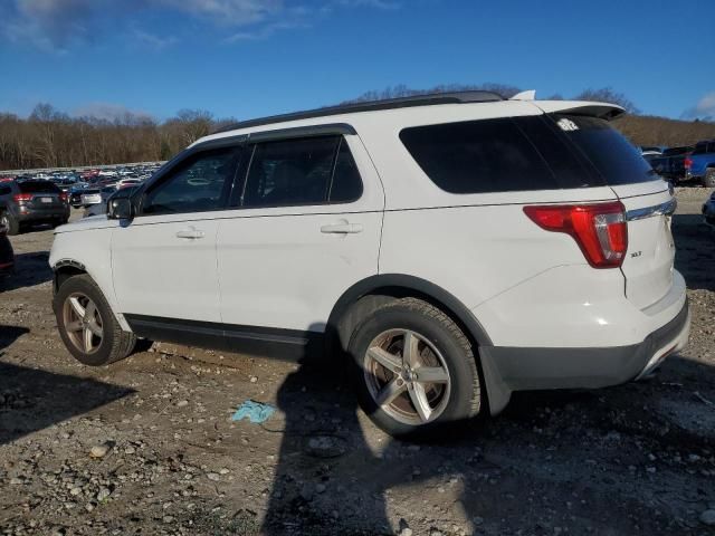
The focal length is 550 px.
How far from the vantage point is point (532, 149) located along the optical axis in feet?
9.04

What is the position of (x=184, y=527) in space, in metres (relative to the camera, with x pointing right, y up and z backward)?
(-0.81, -1.22, -2.60)

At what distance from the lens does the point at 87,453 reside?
3305 mm

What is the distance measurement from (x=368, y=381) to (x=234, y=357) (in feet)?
6.41

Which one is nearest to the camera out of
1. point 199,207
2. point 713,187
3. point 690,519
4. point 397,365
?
point 690,519

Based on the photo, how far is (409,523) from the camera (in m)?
2.54

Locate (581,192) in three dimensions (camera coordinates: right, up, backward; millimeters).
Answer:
(1047, 352, -2578)

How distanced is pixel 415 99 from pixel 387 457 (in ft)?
6.74

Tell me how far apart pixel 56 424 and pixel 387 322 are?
94.1 inches

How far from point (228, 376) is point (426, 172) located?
2.45 metres

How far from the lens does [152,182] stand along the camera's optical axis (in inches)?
162

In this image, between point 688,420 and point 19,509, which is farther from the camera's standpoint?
point 688,420

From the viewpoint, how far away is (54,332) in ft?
19.4

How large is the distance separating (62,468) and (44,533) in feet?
2.04

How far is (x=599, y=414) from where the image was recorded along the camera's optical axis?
11.3ft

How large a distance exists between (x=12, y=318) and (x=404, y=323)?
18.3ft

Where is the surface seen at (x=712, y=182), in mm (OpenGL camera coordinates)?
(13751, 3313, -21391)

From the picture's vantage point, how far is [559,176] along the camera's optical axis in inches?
105

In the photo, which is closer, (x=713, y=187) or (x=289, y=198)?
(x=289, y=198)

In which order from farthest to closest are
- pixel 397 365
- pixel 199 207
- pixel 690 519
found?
pixel 199 207
pixel 397 365
pixel 690 519

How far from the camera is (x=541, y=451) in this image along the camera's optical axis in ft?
10.1

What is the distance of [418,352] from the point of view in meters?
3.12

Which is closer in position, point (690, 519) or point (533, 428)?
point (690, 519)
